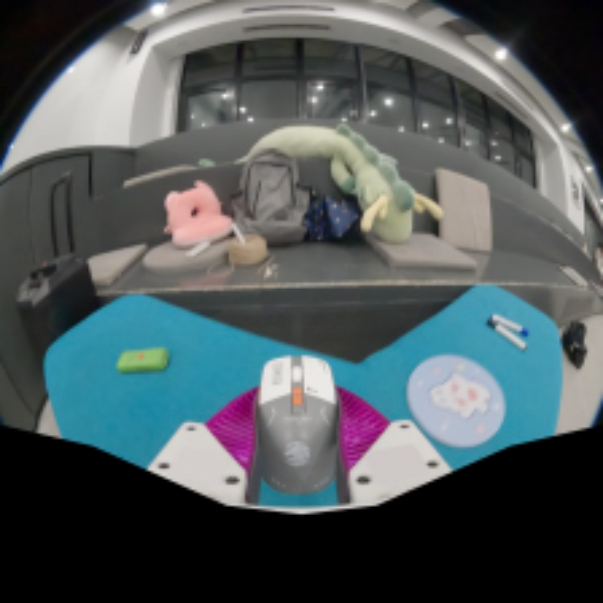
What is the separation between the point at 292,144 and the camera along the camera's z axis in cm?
100.9

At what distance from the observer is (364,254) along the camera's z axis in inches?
36.68

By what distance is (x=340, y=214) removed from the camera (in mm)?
961

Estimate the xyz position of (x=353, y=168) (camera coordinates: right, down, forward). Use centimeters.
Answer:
(23.6, -60.0, 93.1)

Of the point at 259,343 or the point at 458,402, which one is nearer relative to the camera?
the point at 458,402

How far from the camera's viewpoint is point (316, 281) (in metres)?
0.699

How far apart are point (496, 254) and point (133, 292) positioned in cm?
192.1

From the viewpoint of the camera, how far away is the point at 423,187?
107.2 centimetres

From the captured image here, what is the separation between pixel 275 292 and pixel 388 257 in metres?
0.445

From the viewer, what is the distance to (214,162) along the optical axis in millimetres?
1317

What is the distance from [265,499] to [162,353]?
0.301 meters

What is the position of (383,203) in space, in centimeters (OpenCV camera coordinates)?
(31.1, -37.1, 80.7)

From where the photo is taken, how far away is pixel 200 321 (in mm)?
506

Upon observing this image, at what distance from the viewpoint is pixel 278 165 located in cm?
91.7

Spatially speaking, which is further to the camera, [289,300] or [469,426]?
[289,300]

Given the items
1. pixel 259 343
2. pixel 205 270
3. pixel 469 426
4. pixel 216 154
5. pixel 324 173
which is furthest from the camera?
pixel 216 154

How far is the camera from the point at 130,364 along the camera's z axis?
330 millimetres

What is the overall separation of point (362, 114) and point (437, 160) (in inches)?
40.97

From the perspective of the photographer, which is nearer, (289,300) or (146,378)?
(146,378)

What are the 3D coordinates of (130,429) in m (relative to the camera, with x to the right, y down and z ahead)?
(-0.254, 0.191, 0.234)

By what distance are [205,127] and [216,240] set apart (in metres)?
1.110

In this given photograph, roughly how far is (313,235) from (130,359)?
2.950ft

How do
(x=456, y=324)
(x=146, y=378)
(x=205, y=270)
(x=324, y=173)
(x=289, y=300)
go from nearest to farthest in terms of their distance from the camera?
(x=146, y=378), (x=456, y=324), (x=289, y=300), (x=205, y=270), (x=324, y=173)
